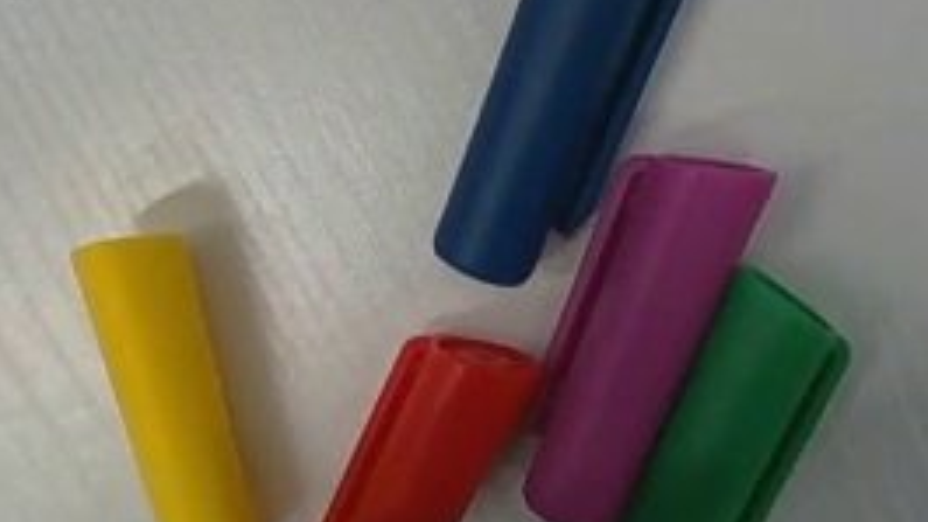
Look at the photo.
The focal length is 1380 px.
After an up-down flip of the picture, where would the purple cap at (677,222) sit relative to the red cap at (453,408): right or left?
right
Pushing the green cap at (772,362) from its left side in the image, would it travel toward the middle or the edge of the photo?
the edge
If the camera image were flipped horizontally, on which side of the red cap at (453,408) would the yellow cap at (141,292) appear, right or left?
right
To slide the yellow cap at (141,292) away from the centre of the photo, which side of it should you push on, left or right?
right
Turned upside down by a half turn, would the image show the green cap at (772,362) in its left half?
yes
